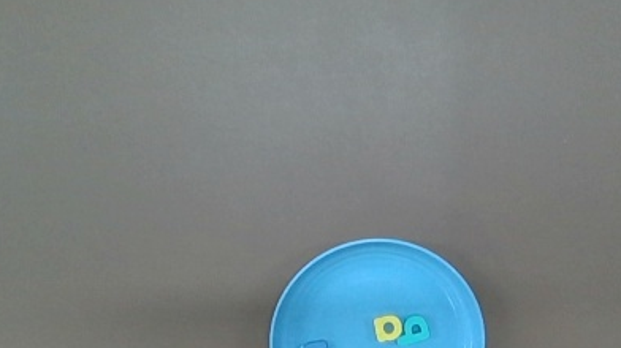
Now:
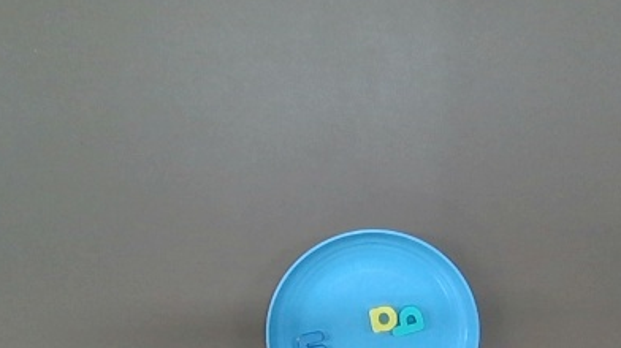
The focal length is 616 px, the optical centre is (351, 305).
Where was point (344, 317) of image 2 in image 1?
[349, 326]
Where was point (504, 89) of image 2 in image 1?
[513, 97]
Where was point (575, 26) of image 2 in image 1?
[586, 33]
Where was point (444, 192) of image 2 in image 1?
[451, 200]
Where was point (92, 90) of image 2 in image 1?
[95, 95]
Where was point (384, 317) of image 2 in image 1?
[388, 326]
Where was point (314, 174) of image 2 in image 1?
[319, 182]
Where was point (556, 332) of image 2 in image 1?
[562, 343]
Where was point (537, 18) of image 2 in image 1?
[548, 25]
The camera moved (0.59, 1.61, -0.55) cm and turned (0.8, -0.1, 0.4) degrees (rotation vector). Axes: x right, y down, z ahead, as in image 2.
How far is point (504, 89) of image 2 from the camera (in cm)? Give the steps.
Match in image 1: (513, 97)
Lens distortion: small
Without the rotation = (513, 97) rotated by (-0.8, 0.1, -0.4) degrees = (512, 105)
Parallax in y = 105 − 89 = 16 px
Pixels from centre = 105 − 305 = -200 px
Depth = (focal length × move down − pixels from centre × move ahead) / parallax = (616 × 1.61 − (-200) × (-0.55)) / 16 = (991.76 − 110) / 16 = 881.76 / 16 = 55.1 cm
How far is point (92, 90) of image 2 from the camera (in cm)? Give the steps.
Match in image 1: (95, 95)
Lens distortion: small
Without the rotation = (95, 95) rotated by (-0.8, 0.1, -0.4) degrees = (96, 106)
Parallax in y = 106 − 90 = 16 px
Pixels from centre = 106 − 305 = -199 px
Depth = (focal length × move down − pixels from centre × move ahead) / parallax = (616 × 1.61 − (-199) × (-0.55)) / 16 = (991.76 − 109.45) / 16 = 882.31 / 16 = 55.1 cm
